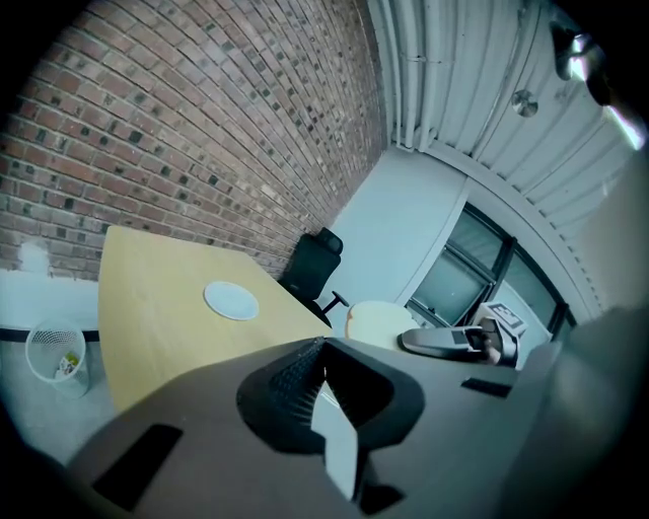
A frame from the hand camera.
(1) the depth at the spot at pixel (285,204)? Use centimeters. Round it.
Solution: The camera is 105 cm from the spot at pixel (285,204).
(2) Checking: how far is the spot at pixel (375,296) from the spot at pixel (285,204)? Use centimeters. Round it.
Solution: They're about 125 cm apart.
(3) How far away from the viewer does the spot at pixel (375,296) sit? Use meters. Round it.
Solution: The spot at pixel (375,296) sits about 1.55 m away.
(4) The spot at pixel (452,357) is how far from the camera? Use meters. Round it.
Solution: Close to 0.12 m.
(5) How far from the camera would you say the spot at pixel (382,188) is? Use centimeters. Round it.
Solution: The camera is 167 cm from the spot at pixel (382,188).
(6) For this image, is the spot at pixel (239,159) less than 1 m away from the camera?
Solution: Yep.
